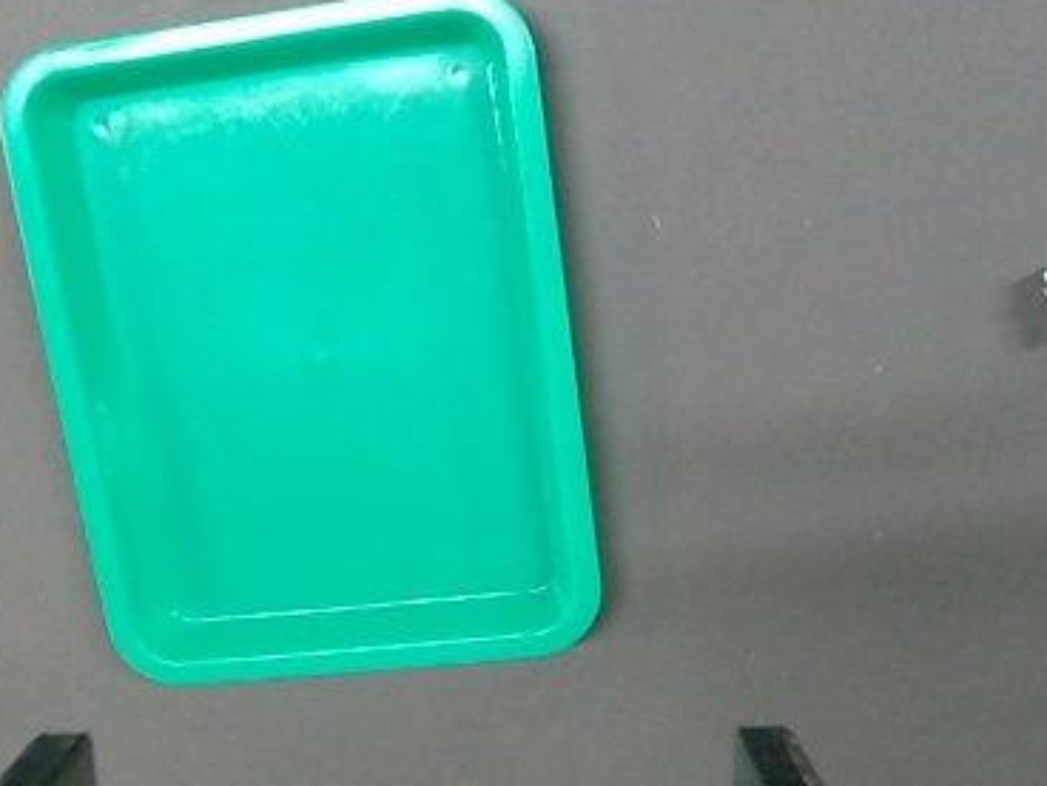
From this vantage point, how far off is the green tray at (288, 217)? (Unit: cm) 56.0 cm
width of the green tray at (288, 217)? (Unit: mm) 261 mm
